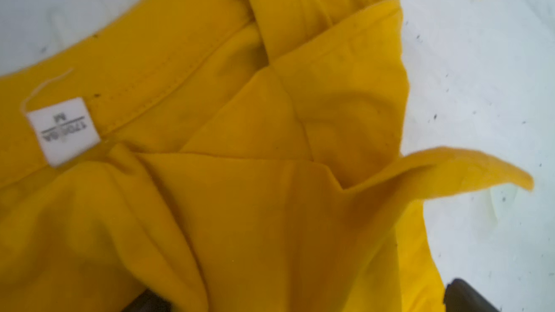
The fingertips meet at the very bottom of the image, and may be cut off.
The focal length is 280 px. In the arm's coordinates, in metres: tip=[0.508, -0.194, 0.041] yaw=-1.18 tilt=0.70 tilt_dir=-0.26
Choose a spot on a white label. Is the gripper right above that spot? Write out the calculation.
White label: pixel (66, 133)
Where the gripper would land: (277, 271)
Gap right in the image ≈ -0.071 m
Gap up in the image ≈ 0.052 m
Image right, in the arm's axes = (cos(yaw), sin(yaw)) = (cos(-1.18), sin(-1.18)) = (0.381, -0.925)
Image up, in the arm's axes = (-sin(yaw), cos(yaw)) = (0.925, 0.381)
Move = gap right * image right + gap up * image up = -0.071 * (0.381, -0.925) + 0.052 * (0.925, 0.381) = (0.021, 0.085) m
Target = tip + move = (0.508, -0.194) + (0.021, 0.085) = (0.529, -0.109) m
Length of the move = sqrt(0.021^2 + 0.085^2) = 0.088 m
Lined up (within 0.02 m)? 0.088 >= 0.02, so no
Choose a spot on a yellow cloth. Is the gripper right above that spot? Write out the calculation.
Yellow cloth: pixel (245, 191)
Where the gripper would land: (277, 271)
Gap right in the image ≈ -0.016 m
Gap up in the image ≈ 0.034 m
Image right, in the arm's axes = (cos(yaw), sin(yaw)) = (cos(-1.18), sin(-1.18)) = (0.381, -0.925)
Image up, in the arm's axes = (-sin(yaw), cos(yaw)) = (0.925, 0.381)
Move = gap right * image right + gap up * image up = -0.016 * (0.381, -0.925) + 0.034 * (0.925, 0.381) = (0.025, 0.028) m
Target = tip + move = (0.508, -0.194) + (0.025, 0.028) = (0.533, -0.166) m
Length of the move = sqrt(0.025^2 + 0.028^2) = 0.038 m
Lined up (within 0.02 m)? 0.038 >= 0.02, so no
